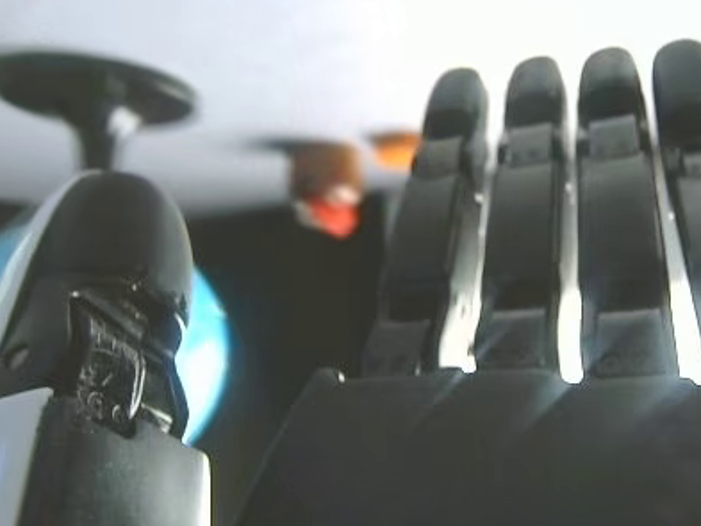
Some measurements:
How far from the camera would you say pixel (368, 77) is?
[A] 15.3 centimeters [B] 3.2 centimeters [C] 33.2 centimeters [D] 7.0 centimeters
C
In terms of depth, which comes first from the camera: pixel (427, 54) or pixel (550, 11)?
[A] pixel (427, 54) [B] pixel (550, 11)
B
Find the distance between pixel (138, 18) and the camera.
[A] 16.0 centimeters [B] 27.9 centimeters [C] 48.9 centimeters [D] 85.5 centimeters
B
